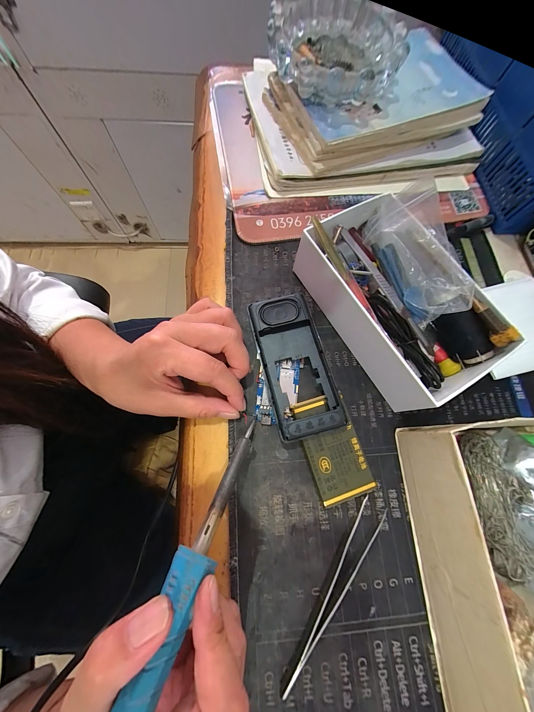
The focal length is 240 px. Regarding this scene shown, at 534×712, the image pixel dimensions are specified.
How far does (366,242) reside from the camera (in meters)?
0.227

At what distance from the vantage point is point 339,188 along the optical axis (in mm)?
275

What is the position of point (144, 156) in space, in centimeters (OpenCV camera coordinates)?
(-39.9, -64.9, 78.2)

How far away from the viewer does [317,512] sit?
18.6 cm

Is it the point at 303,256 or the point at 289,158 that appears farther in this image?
the point at 289,158

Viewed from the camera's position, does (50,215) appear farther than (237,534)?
Yes

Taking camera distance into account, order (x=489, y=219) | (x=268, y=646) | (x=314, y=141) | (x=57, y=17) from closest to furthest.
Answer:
(x=268, y=646) < (x=314, y=141) < (x=489, y=219) < (x=57, y=17)

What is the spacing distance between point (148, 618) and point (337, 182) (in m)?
0.380

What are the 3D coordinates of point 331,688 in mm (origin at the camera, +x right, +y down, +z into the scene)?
(42, 217, 157)

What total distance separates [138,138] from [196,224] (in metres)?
0.741

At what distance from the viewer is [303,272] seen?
234 mm

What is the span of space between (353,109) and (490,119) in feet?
0.551

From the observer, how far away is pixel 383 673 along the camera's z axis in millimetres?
160

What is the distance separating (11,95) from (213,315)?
3.162 feet

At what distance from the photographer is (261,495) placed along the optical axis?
187mm

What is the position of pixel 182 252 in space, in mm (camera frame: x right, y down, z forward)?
(-404, -495, 1150)

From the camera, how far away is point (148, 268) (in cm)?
115.7

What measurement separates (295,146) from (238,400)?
11.23 inches

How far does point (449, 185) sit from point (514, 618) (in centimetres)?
39.0

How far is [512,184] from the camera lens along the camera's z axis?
261 millimetres

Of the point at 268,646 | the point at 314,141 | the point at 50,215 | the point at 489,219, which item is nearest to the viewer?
the point at 268,646

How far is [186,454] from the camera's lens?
8.02 inches

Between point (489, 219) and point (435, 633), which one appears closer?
point (435, 633)
